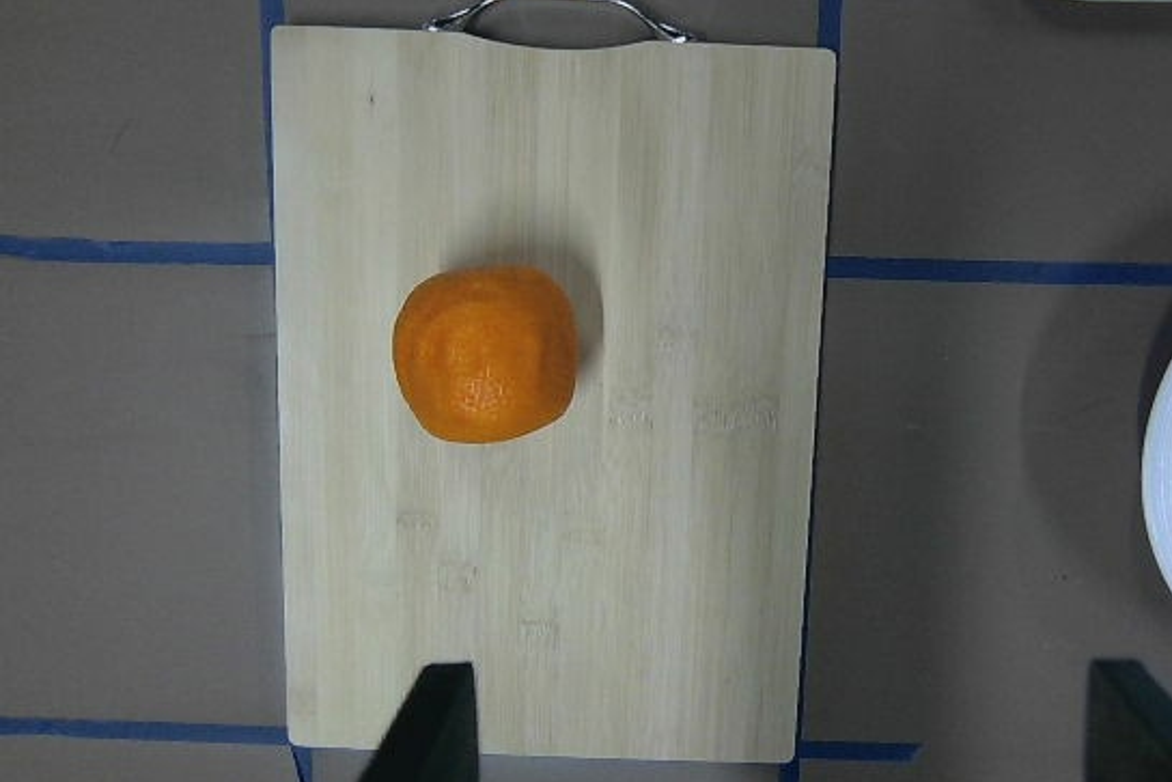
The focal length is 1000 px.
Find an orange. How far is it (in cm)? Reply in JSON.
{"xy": [485, 352], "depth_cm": 38.0}
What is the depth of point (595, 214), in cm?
44.3
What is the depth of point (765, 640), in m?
0.474
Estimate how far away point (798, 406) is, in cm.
45.7
